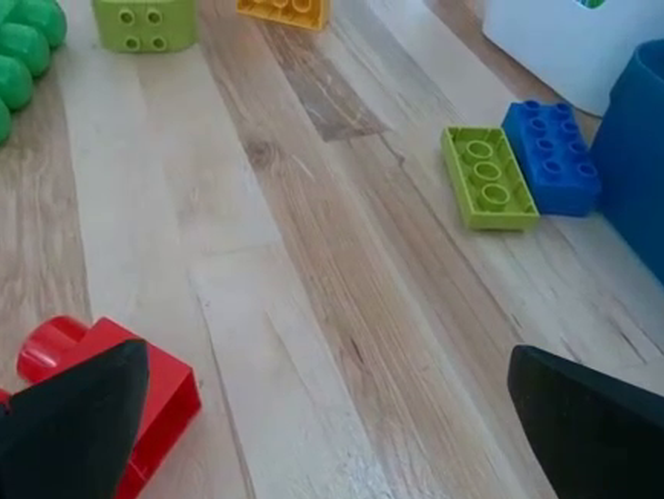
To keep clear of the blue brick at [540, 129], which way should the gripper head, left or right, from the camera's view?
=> left
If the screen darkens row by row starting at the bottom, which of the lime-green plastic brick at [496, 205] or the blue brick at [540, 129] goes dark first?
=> the lime-green plastic brick
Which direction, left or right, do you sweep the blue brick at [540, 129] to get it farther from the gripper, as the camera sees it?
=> right
